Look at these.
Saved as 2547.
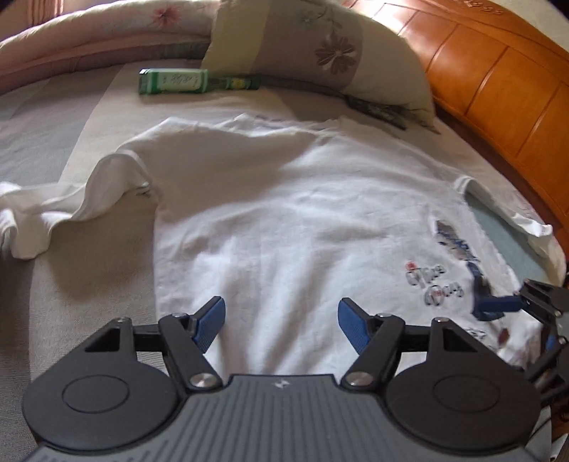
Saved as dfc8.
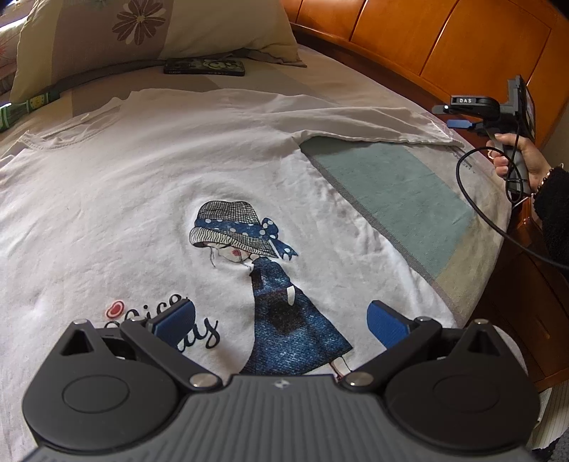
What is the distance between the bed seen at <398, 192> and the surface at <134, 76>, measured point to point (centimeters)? The actual distance between the bed seen at <398, 192> and the surface at <134, 76> is close to 50.0cm.
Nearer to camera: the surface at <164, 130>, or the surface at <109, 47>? Depth-wise, of the surface at <164, 130> and the surface at <109, 47>, the nearer is the surface at <164, 130>.
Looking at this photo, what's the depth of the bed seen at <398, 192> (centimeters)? Looking through the camera, the bed seen at <398, 192> is about 29.7cm away.
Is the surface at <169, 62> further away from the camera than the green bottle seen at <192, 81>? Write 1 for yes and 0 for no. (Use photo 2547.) 1
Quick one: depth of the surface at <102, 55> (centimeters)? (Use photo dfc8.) The camera sees the surface at <102, 55> at a depth of 32.5cm.
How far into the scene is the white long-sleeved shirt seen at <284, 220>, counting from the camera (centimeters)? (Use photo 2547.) Measured from the camera, the white long-sleeved shirt seen at <284, 220> is 25.1cm away.
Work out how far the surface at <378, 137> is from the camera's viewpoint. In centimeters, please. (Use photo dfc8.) Measured from the camera, the surface at <378, 137> is 36.6cm away.
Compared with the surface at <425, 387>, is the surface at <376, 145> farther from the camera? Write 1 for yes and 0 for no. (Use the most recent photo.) 1
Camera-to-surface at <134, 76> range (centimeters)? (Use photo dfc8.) The estimated depth of the surface at <134, 76> from the camera is 37.7cm.
